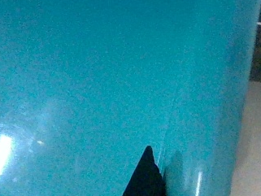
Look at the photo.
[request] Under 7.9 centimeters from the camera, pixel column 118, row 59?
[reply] no
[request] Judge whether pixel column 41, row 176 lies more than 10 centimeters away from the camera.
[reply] yes
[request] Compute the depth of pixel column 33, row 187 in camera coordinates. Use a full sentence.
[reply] The distance between the lens and pixel column 33, row 187 is 16.7 centimeters.
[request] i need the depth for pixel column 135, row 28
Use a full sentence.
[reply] Seen from the camera, pixel column 135, row 28 lies at a depth of 16.1 centimeters.
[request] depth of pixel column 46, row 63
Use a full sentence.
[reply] The estimated depth of pixel column 46, row 63 from the camera is 16.9 centimeters.
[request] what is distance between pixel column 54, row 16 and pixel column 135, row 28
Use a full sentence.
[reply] Going straight from pixel column 54, row 16 to pixel column 135, row 28 covers 4.4 centimeters.
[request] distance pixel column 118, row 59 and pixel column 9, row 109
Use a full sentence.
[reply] The actual distance between pixel column 118, row 59 and pixel column 9, row 109 is close to 6.3 centimeters.
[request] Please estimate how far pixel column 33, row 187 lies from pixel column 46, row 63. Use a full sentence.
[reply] The distance from pixel column 33, row 187 to pixel column 46, row 63 is 6.3 centimeters.
